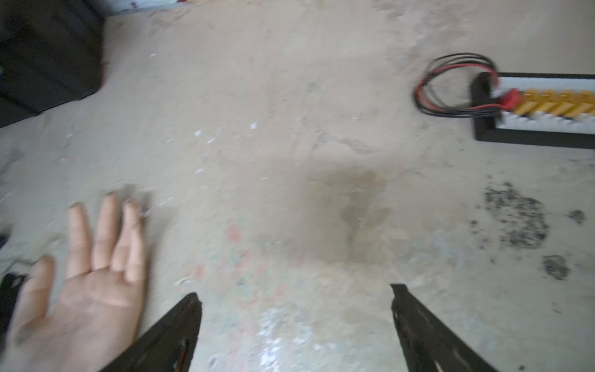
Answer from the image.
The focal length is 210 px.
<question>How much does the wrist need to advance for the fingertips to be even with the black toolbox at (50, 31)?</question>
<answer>23.5 cm</answer>
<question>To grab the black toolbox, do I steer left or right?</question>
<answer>left</answer>
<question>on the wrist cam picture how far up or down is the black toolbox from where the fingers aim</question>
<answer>up by 13.0 cm</answer>
